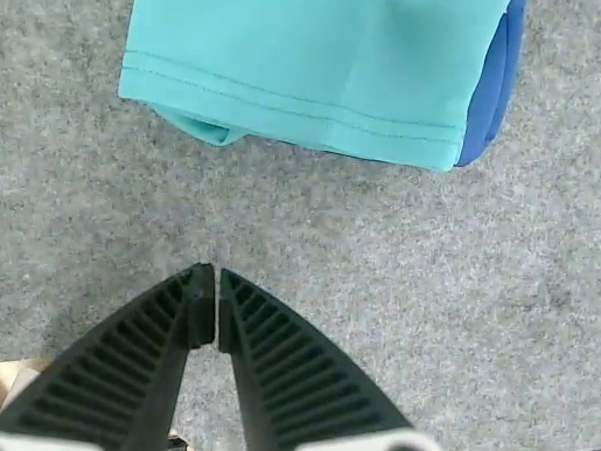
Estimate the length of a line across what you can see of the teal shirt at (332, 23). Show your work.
True span ≈ 13.6 cm
Opposite edges: (136, 1), (490, 41)
Span in the image = √((490 - 136)² + (41 - 1)²) = 356 px
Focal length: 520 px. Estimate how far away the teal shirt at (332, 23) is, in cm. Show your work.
Depth = focal length × true span / span in the image = 520 × 13.6 / 356 = 19.9 cm
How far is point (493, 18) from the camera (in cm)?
20.4
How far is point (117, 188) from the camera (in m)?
0.247
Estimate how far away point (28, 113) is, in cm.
23.4
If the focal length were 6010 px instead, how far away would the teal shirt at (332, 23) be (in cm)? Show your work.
Depth = focal length × true span / span in the image = 6010 × 13.6 / 356 = 229.6 cm
